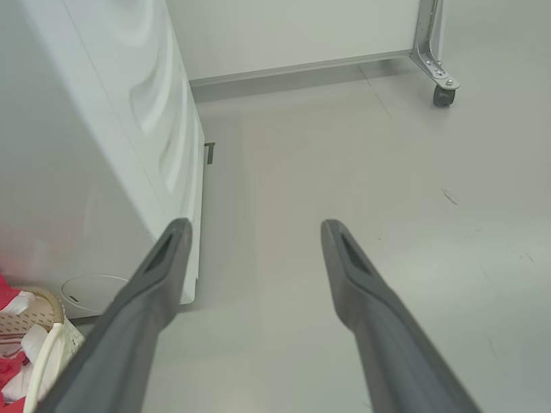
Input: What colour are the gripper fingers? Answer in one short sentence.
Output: The gripper fingers are grey.
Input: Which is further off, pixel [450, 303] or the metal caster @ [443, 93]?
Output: The metal caster @ [443, 93] is further.
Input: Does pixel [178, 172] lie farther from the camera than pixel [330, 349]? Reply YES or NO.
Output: YES
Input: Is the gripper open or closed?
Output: The gripper is open.
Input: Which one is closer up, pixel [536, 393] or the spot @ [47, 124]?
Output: Pretty sure it's the spot @ [47, 124].
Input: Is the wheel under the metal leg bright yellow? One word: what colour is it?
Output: Black
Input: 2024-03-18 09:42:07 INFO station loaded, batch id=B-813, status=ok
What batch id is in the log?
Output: Batch id B-813
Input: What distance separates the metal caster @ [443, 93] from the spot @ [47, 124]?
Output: Approximately 78.6 centimeters.
